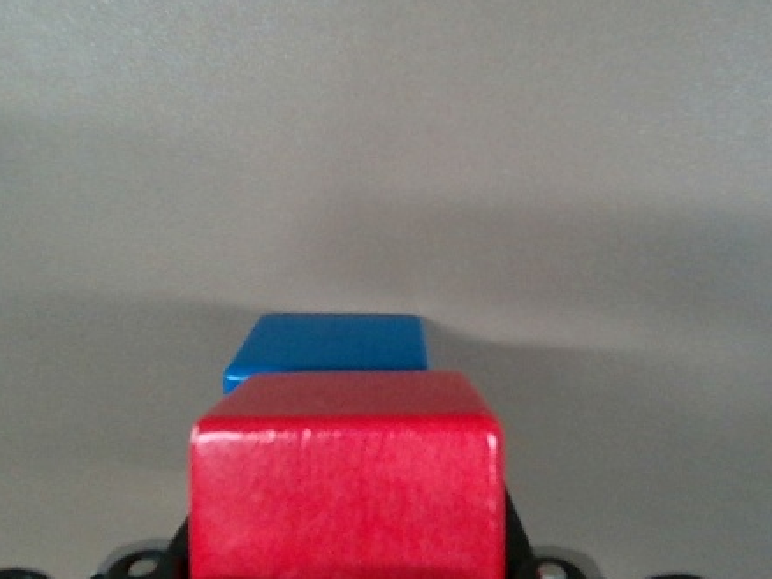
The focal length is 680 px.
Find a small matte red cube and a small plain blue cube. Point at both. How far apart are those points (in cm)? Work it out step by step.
Small matte red cube: at (347, 516), depth ≈ 11.4 cm
Small plain blue cube: at (327, 345), depth ≈ 17.7 cm
Gap in the image plane ≈ 2.4 cm
Depth gap = 17.7 - 11.4 = 6.3 cm
Straight-line distance = √(gap in the image plane² + depth gap²) = √(2.4² + 6.3²) = 6.7 cm
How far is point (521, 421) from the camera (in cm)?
21.2
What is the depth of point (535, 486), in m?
0.217
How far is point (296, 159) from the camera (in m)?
0.197
